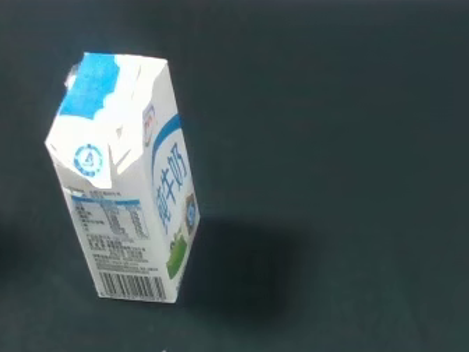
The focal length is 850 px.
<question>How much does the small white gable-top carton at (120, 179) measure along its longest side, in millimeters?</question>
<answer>126</answer>
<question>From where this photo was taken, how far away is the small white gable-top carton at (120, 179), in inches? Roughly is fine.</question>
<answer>15</answer>
